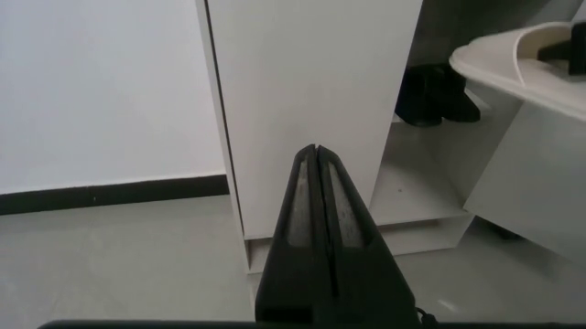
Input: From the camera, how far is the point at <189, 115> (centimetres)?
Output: Somewhere near 73.8 centimetres.
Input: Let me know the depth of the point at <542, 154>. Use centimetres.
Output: Estimated at 53.1 centimetres.
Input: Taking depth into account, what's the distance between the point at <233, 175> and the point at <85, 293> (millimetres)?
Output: ~525 millimetres
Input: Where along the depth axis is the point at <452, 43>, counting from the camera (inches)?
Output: 28.0 inches from the camera.
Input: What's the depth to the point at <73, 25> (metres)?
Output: It's roughly 0.581 metres from the lens.
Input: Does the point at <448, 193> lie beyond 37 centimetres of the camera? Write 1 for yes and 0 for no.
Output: 1
